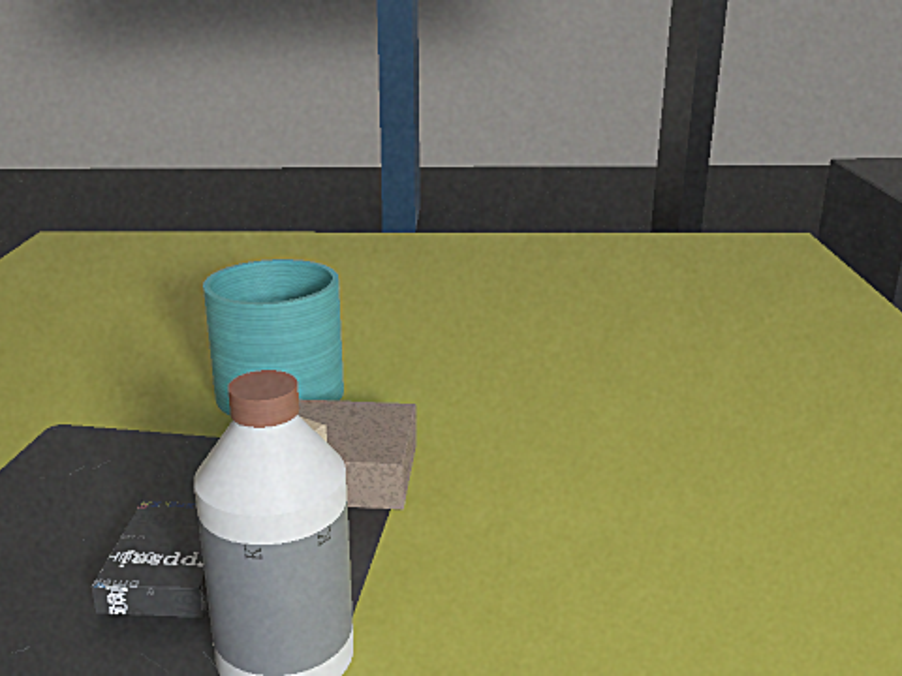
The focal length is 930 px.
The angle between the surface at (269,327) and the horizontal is 90 degrees.
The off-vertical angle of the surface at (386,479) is 0 degrees.
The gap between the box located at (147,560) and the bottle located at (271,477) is 17 millimeters.
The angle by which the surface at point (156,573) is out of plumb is 90 degrees.
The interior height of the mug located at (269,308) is 87 millimeters.
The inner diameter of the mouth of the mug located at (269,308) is 90 millimeters.
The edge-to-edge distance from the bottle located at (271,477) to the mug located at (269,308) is 204 millimeters.
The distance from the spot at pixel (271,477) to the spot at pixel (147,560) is 145 millimeters.
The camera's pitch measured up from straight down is 67 degrees.
